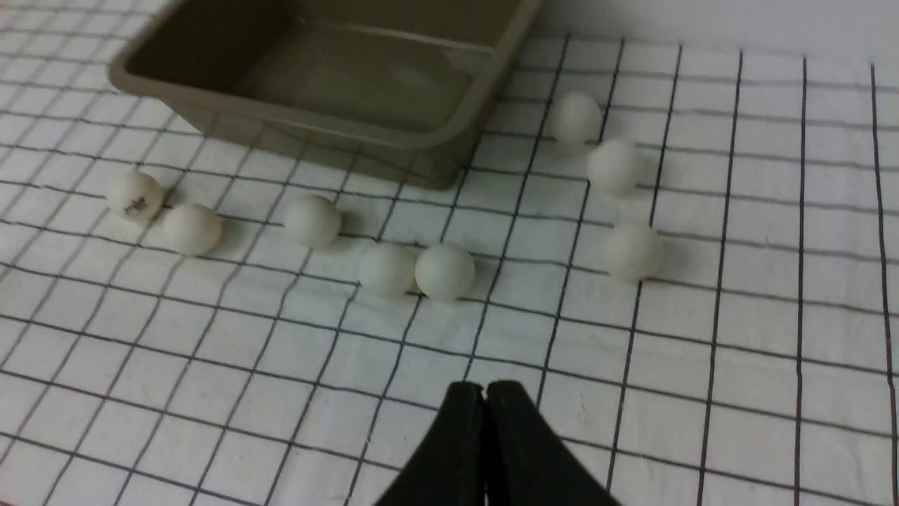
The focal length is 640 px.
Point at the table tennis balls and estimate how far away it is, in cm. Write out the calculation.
Location: (312, 221)
Edges: (284, 212), (340, 230)
Size in pixels = sqrt((340 - 284)^2 + (230 - 212)^2) = 59 px
Actual size ≈ 4.1 cm
Depth = focal length * actual size / size in pixels = 640 * 4.1 / 59 = 44.5 cm
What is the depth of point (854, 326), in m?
0.387
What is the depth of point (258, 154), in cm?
54.5
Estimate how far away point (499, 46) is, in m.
0.443
